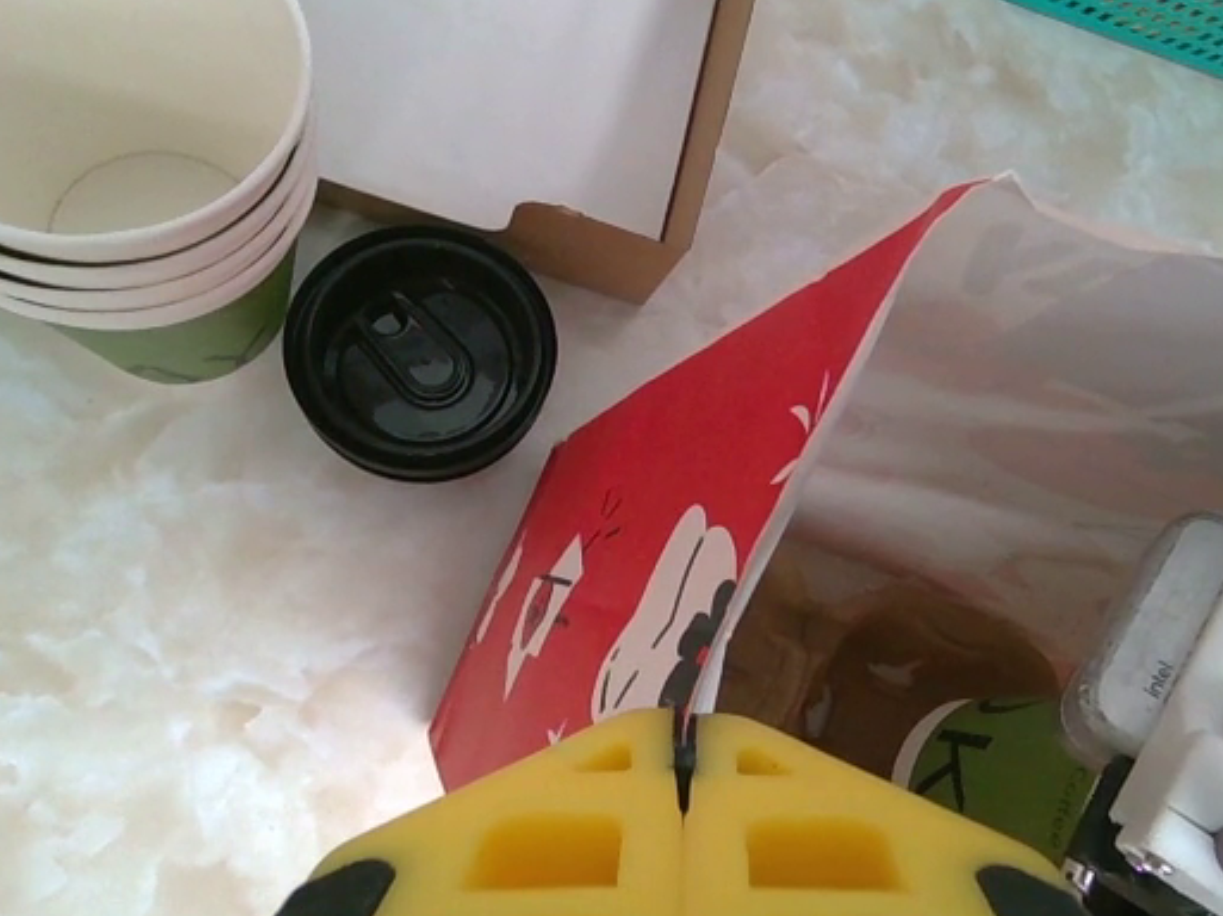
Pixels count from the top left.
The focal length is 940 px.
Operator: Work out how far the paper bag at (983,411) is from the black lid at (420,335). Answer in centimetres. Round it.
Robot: 21cm
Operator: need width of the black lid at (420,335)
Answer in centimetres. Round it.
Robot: 9cm
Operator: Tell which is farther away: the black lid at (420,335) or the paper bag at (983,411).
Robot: the black lid
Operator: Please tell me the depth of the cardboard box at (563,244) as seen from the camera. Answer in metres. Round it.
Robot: 0.34m
